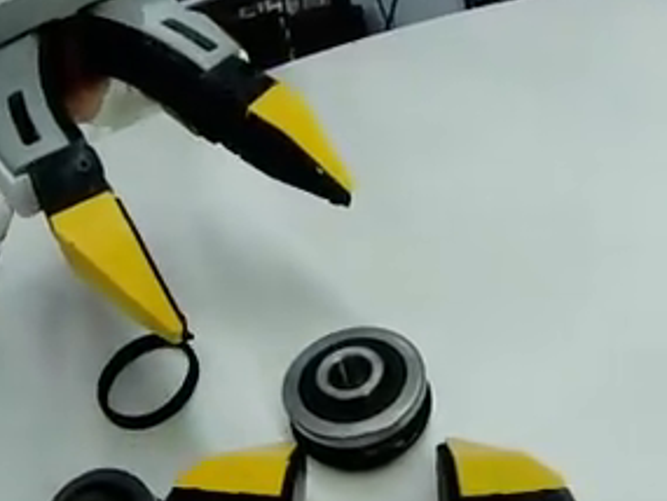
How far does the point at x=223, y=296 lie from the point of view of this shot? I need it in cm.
around 21.7 cm
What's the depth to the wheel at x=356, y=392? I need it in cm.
around 13.3 cm
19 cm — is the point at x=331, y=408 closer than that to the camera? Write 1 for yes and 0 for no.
1
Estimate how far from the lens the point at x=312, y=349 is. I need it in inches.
around 6.1 in
